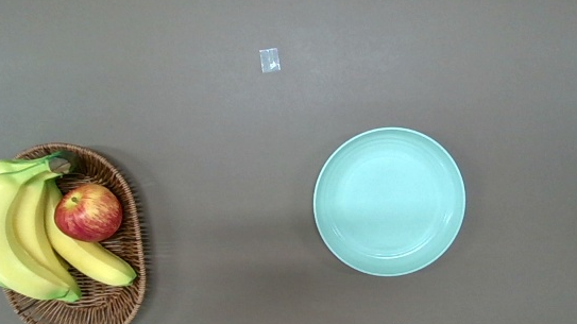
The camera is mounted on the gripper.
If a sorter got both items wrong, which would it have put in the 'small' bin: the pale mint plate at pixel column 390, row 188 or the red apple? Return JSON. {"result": "the pale mint plate"}
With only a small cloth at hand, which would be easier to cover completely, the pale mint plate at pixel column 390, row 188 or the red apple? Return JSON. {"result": "the red apple"}
